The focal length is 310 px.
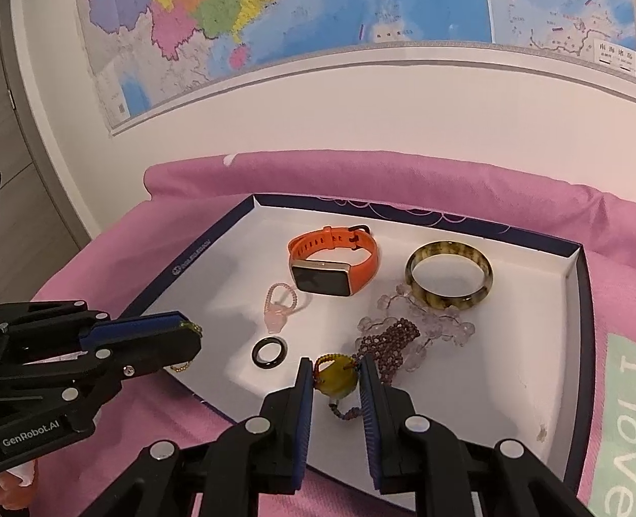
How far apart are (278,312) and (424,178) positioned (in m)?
0.178

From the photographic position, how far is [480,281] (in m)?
0.191

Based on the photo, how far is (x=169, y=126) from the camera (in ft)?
1.521

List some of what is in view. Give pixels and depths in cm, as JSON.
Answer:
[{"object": "yellow stone pendant", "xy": [336, 379], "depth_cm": 11.6}]

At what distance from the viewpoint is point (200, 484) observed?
0.193 feet

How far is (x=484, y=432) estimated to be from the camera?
0.387 feet

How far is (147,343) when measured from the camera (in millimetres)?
122

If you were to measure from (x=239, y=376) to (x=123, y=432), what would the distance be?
0.099m

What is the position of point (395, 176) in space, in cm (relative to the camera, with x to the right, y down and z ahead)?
(7.3, -8.0, 28.7)

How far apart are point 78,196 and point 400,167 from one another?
4.614 feet

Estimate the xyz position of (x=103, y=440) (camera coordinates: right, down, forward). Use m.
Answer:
(-0.157, 0.123, 0.154)

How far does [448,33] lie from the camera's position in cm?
19.3

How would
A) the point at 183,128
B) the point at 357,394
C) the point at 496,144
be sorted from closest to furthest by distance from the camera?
the point at 357,394
the point at 496,144
the point at 183,128

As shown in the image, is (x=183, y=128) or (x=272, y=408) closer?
(x=272, y=408)

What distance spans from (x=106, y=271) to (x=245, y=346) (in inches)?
10.47

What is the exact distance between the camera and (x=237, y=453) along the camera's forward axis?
0.063 meters

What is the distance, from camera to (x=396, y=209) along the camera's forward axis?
0.763ft

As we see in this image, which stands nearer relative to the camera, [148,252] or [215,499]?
[215,499]
